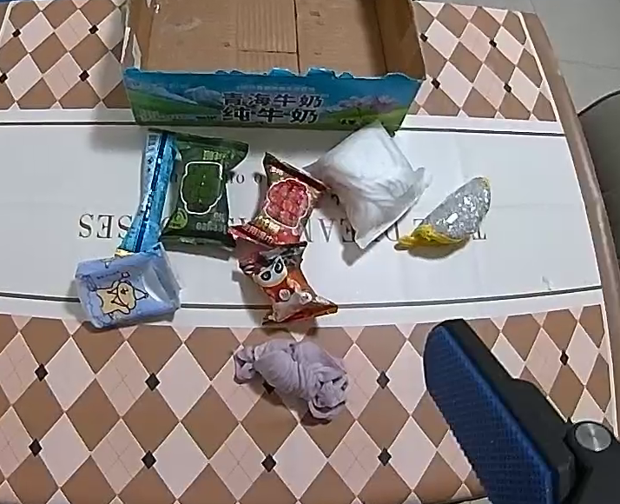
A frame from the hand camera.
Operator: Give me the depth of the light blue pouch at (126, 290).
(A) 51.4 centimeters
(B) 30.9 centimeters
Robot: (A)
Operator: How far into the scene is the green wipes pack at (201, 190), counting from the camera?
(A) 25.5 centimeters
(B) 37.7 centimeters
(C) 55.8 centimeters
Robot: (C)
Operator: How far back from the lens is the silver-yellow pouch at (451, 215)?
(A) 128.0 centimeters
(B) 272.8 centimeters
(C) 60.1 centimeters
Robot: (C)
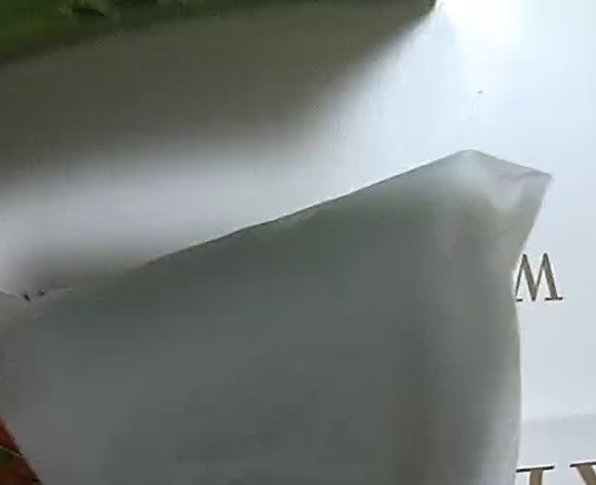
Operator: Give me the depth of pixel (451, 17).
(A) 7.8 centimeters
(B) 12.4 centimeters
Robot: (B)
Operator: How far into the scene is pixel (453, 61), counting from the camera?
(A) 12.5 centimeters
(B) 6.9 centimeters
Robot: (A)
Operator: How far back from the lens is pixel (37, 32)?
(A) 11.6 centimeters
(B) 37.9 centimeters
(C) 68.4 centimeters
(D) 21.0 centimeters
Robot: (A)
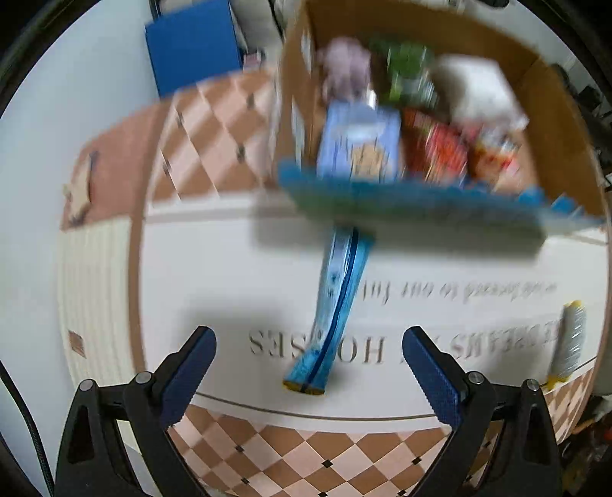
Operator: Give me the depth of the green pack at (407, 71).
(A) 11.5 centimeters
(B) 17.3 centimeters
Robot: (B)
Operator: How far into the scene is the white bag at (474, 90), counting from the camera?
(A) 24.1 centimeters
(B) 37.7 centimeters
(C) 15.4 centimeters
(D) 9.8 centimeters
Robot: (C)
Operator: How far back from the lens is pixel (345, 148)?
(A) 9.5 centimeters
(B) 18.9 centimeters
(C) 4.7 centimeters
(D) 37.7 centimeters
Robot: (B)
